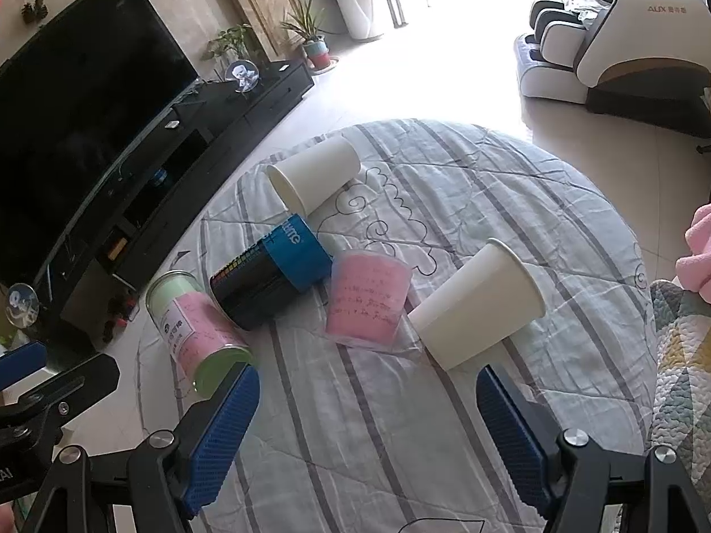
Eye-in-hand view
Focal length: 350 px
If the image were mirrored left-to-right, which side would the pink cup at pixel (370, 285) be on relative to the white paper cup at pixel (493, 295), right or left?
right
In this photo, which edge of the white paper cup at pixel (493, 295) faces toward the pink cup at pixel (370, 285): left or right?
left
